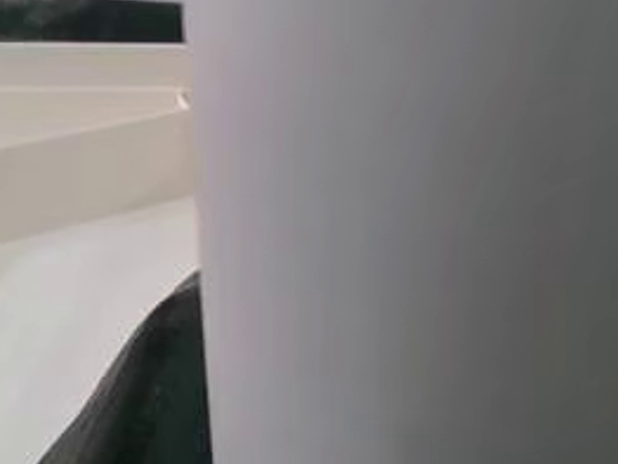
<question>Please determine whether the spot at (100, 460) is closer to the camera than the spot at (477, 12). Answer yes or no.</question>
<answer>No.</answer>
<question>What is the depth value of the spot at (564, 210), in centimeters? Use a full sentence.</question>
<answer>The image puts the spot at (564, 210) at a depth of 4.6 cm.</answer>
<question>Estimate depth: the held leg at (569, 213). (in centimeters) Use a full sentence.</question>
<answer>The held leg at (569, 213) is at a depth of 4.6 cm.</answer>
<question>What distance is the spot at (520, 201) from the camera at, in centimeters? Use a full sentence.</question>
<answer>In this image, the depth of the spot at (520, 201) is roughly 4.6 cm.</answer>
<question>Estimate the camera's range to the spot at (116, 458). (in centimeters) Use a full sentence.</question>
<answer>Along the camera's viewing axis, the spot at (116, 458) is 6.3 cm out.</answer>
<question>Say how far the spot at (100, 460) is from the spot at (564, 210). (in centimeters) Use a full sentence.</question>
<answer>Measured point to point, the spot at (100, 460) and the spot at (564, 210) are 3.5 cm apart.</answer>
